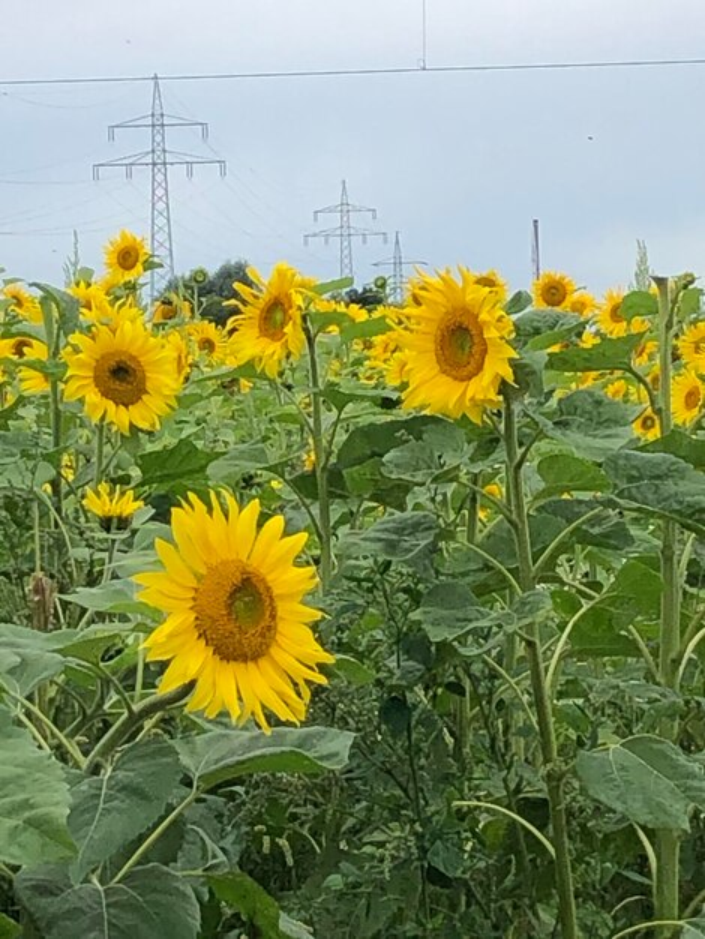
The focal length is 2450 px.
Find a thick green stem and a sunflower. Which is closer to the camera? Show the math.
Thick green stem: pixel (668, 620), depth ≈ 302.4 cm
Sunflower: pixel (234, 612), depth ≈ 247.0 cm
Compare the depths: 247.0 < 302.4
Closer to the camera: sunflower
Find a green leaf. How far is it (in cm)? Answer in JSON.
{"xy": [263, 753], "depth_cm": 243.4}
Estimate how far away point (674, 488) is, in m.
2.867
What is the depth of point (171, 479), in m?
3.726
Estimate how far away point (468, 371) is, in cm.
300.3
